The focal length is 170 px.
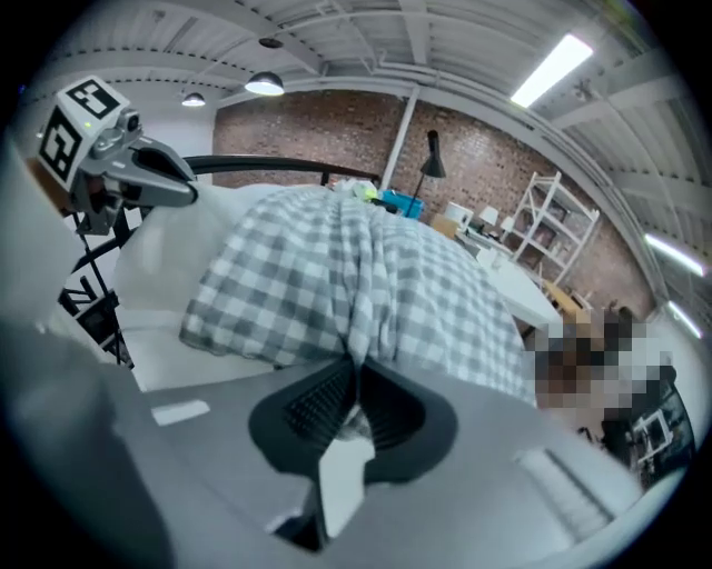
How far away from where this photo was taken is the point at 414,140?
6.927 ft

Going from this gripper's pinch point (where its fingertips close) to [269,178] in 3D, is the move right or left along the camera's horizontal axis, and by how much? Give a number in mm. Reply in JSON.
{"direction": "left", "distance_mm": 2060}

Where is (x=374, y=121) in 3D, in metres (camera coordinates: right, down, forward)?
(0.274, -2.577, 2.167)

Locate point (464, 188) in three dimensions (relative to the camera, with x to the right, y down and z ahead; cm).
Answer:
(166.0, -139.2, 217.3)

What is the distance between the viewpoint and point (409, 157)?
7.435 feet

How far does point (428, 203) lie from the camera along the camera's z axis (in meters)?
2.497

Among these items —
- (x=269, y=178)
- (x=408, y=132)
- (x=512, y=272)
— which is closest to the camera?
(x=512, y=272)

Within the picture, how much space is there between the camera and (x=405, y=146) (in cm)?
220.3

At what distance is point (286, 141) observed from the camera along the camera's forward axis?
281.2 cm

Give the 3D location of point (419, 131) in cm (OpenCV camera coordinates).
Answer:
(96.0, -225.8, 201.5)

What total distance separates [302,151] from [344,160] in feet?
3.264

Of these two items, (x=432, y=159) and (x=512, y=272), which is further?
(x=512, y=272)

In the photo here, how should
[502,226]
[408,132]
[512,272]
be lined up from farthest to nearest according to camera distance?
[408,132]
[502,226]
[512,272]

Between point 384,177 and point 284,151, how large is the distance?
2.346m

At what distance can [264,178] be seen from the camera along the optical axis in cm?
339.0

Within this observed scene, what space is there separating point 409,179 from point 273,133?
319.1cm

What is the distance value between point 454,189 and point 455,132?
896 mm

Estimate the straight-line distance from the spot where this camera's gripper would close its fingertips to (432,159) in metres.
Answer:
0.886

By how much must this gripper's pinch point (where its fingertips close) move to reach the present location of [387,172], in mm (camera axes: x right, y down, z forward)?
(482, -1720, 2285)

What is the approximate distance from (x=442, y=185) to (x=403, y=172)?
653 millimetres

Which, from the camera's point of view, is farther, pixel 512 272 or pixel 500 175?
pixel 500 175

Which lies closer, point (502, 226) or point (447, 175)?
point (502, 226)

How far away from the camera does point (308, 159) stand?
285.4 cm

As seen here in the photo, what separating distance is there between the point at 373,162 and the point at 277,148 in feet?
7.421

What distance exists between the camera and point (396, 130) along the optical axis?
2133 millimetres

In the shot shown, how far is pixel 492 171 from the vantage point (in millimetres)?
1880
